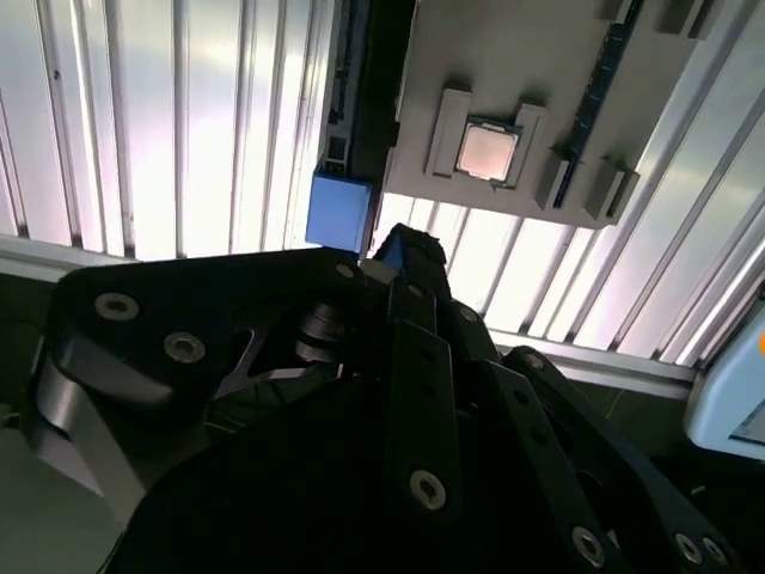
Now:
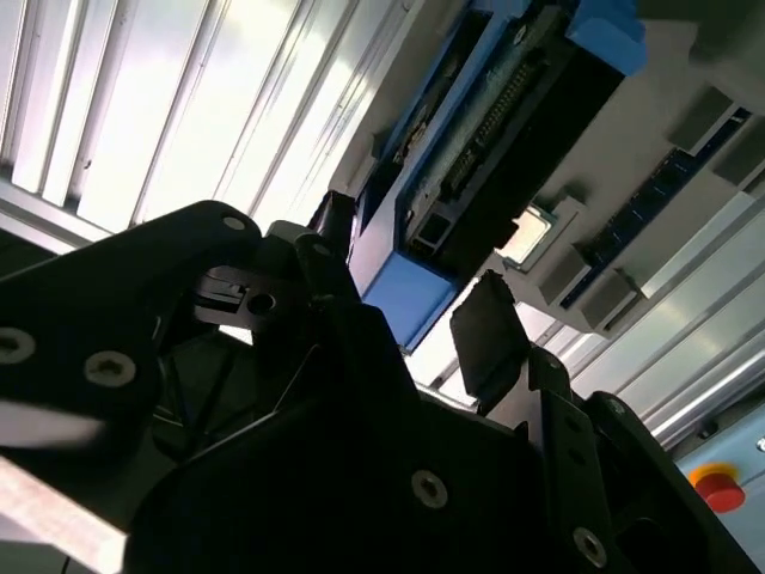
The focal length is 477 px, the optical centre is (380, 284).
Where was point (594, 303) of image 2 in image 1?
[593, 196]
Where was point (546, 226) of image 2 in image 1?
[514, 138]
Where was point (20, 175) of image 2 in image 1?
[88, 241]
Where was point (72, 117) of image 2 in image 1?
[110, 185]
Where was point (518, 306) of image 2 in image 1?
[525, 223]
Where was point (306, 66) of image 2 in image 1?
[264, 77]
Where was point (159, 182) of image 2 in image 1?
[188, 214]
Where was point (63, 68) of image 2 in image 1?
[92, 149]
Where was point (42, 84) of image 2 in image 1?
[82, 167]
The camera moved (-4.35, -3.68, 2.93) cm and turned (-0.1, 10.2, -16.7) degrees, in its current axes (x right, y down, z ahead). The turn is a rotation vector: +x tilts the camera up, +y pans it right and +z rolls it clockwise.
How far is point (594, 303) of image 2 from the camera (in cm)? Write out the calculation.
Same point in image 1: (593, 196)
Lens distortion: small
Without the rotation = (593, 196) rotated by (0.1, -10.2, 16.7) degrees = (514, 250)
Disparity in x = 514 - 594 = -80 px
Pixels from centre = 514 - 380 = 134 px
Depth = (focal length * move right - pixels from centre * move ahead) / disparity = (477 * (-4.35) - 134 * 2.93) / (-80) = (-2074.95 - 392.62) / (-80) = -2467.57 / (-80) = 30.8 cm
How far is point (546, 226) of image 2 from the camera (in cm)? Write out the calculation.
Same point in image 1: (514, 138)
Lens distortion: small
Without the rotation = (514, 138) rotated by (0.1, -10.2, 16.7) degrees = (462, 174)
Disparity in x = 462 - 546 = -84 px
Pixels from centre = 462 - 380 = 82 px
Depth = (focal length * move right - pixels from centre * move ahead) / disparity = (477 * (-4.35) - 82 * 2.93) / (-84) = (-2074.95 - 240.26) / (-84) = -2315.21 / (-84) = 27.6 cm
